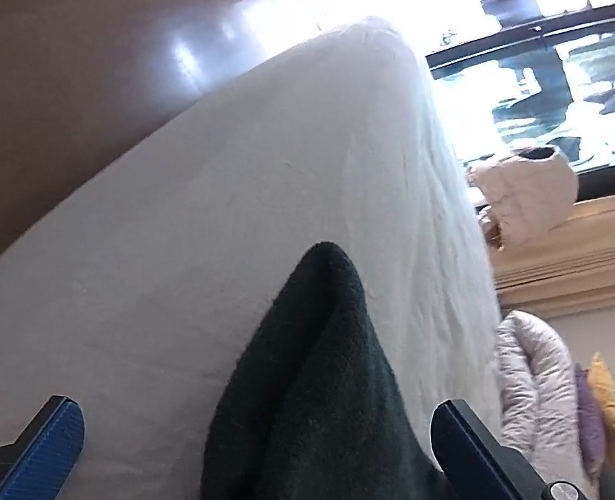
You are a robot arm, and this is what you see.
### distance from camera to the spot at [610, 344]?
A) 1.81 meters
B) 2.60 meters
B) 2.60 meters

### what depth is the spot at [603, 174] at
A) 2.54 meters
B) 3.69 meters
A) 2.54 meters

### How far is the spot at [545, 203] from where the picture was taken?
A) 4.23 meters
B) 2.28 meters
B) 2.28 meters

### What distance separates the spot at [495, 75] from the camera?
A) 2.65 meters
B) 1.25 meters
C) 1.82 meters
A) 2.65 meters

